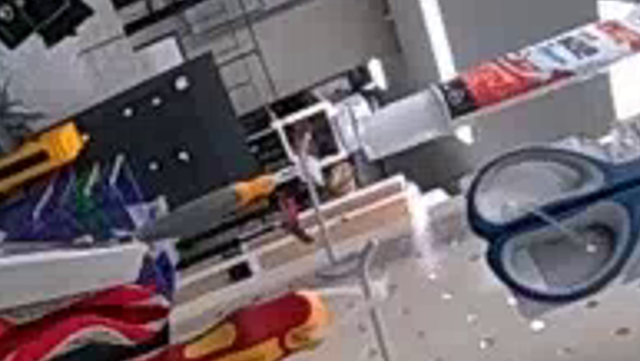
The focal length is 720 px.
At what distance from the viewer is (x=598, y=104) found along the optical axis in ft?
11.440

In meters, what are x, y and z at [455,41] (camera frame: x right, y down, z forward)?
(0.846, -0.879, 4.919)

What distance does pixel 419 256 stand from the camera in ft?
1.638

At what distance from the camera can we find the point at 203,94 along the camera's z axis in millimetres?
3250

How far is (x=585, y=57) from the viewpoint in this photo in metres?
0.487

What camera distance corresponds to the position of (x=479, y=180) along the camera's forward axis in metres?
0.341

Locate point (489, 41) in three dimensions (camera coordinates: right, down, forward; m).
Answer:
(0.965, -0.801, 4.511)

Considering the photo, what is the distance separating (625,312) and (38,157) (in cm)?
278.4

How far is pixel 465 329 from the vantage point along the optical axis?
409mm

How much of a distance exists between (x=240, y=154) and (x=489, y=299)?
9.662ft

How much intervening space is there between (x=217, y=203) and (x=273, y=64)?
5200 mm

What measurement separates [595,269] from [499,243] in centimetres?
4.0

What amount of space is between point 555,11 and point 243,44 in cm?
241.7

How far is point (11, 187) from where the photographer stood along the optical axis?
9.272 ft

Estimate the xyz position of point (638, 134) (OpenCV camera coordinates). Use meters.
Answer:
(0.139, -0.019, 0.344)

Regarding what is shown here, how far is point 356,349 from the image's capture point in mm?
422

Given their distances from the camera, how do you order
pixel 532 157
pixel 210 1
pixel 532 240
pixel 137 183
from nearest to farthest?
pixel 532 240, pixel 532 157, pixel 137 183, pixel 210 1

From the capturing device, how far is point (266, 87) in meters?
5.626

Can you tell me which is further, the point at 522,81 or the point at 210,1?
the point at 210,1

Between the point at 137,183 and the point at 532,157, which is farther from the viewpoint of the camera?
the point at 137,183

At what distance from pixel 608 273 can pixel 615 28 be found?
246mm

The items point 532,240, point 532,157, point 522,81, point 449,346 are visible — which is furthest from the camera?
point 522,81

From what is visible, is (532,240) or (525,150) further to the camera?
(525,150)
